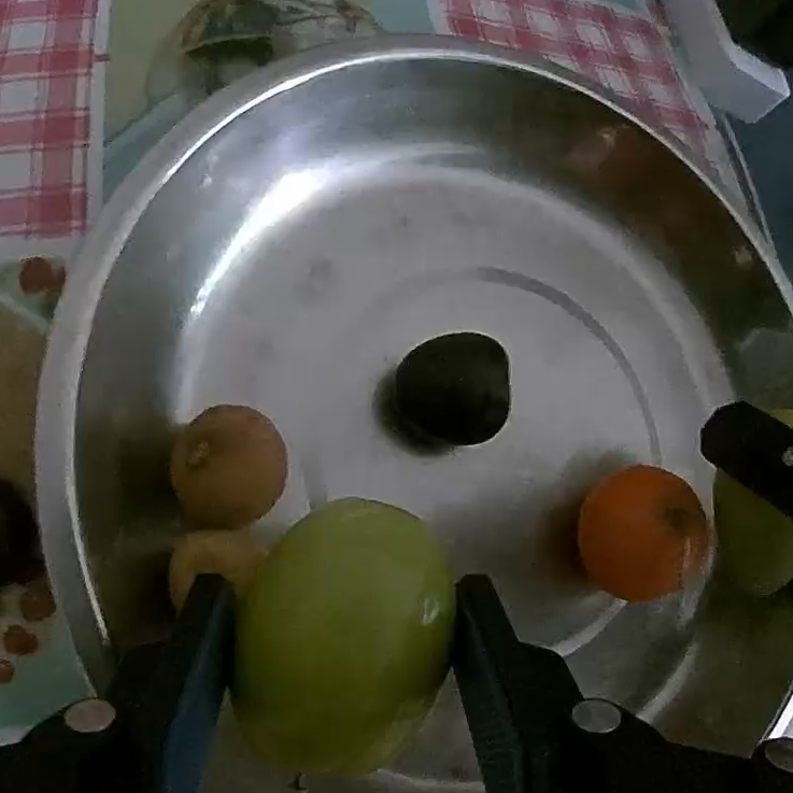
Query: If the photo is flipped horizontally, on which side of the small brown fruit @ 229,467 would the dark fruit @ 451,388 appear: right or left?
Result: left
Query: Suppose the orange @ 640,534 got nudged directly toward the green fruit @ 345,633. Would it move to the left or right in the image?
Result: left
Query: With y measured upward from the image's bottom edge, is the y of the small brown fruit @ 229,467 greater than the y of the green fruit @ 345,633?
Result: yes
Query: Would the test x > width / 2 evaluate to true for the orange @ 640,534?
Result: yes
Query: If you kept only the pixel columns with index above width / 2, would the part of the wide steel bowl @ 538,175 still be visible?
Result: yes
